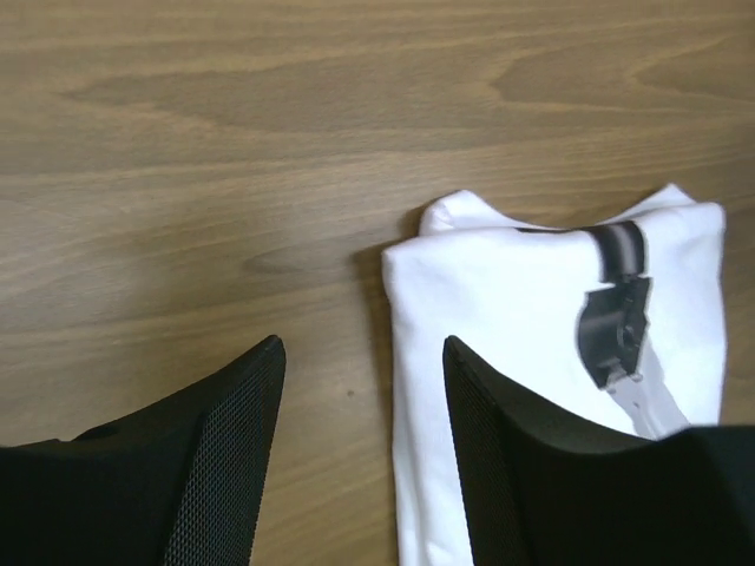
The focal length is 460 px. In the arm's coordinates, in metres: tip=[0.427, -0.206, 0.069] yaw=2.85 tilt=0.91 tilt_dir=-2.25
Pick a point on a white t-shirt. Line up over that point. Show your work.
White t-shirt: pixel (478, 280)
Where the gripper would land: (305, 323)
Offset right in the image: about 0.077 m
Offset up in the image: about 0.019 m
Image right, in the arm's axes = (cos(yaw), sin(yaw)) = (cos(2.85), sin(2.85)) = (-0.958, 0.287)
Image up, in the arm's axes = (-sin(yaw), cos(yaw)) = (-0.287, -0.958)
Move = offset right * image right + offset up * image up = 0.077 * (-0.958, 0.287) + 0.019 * (-0.287, -0.958) = (-0.079, 0.004) m
New position = tip + move = (0.427, -0.206) + (-0.079, 0.004) = (0.348, -0.202) m
Distance to move = sqrt((-0.079)^2 + 0.004^2) = 0.079 m
Lined up before the move (within 0.02 m)? 0.079 >= 0.02, so no
